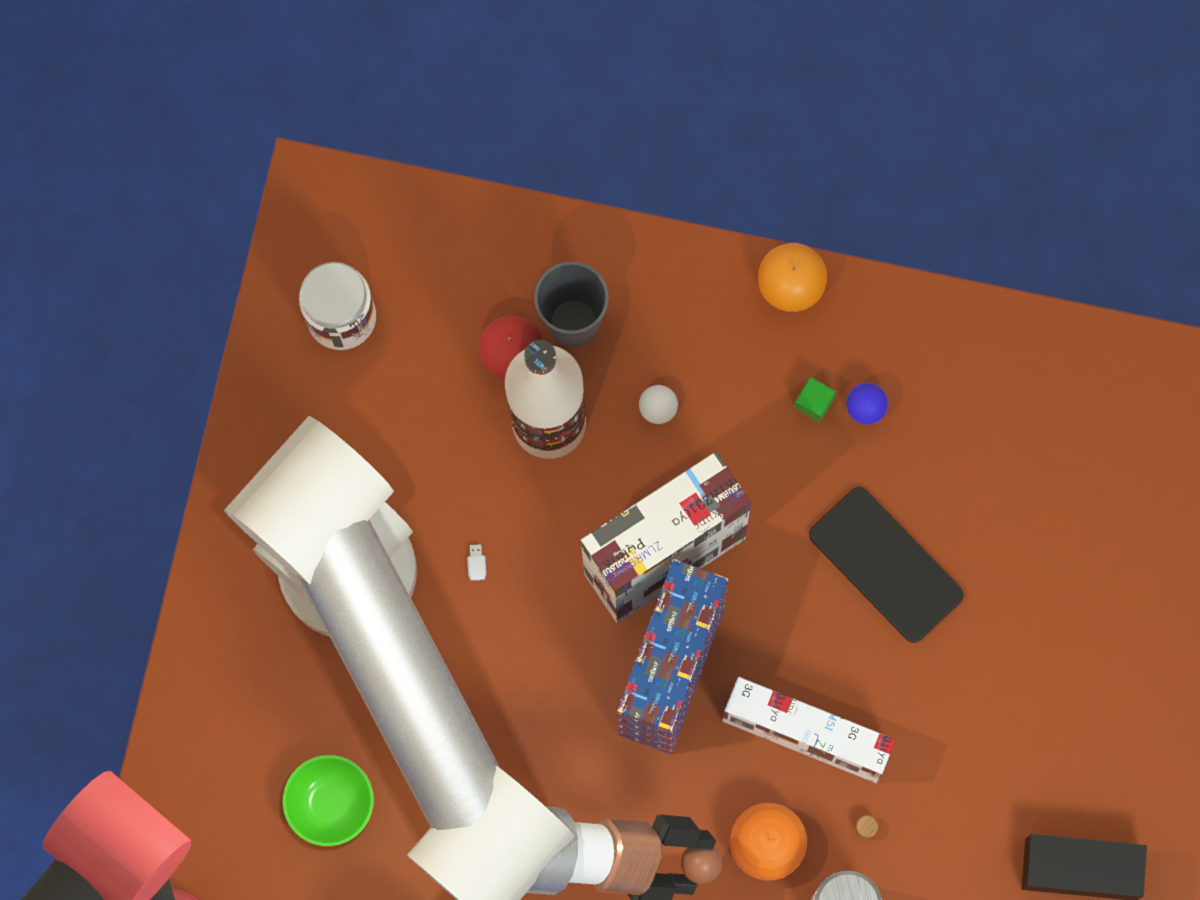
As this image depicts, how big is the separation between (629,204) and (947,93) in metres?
0.440

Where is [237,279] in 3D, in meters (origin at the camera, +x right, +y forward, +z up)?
(-0.467, 4.337, 0.220)

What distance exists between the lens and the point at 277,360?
3478mm

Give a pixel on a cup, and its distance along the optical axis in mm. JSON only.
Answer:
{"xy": [571, 302], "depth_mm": 3482}

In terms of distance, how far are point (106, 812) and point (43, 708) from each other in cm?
151.3

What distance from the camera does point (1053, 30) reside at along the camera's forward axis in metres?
4.390

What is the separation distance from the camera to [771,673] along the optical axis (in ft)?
11.171

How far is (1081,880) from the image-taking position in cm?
330.3

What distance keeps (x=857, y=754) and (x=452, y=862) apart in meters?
0.465

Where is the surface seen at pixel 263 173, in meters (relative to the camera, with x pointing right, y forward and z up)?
(-0.437, 4.366, 0.359)

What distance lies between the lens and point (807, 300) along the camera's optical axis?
343.4cm

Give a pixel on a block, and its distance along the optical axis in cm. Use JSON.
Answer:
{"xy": [1084, 867], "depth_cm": 330.5}

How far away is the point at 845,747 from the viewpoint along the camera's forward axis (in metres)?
3.301

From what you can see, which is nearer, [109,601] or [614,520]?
[614,520]

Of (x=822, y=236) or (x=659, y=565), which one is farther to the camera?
(x=822, y=236)

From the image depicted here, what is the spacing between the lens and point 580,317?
347.9 cm

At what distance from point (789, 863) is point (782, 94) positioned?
1.379m

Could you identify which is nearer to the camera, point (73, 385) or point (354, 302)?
point (354, 302)

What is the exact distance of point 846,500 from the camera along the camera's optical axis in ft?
11.258
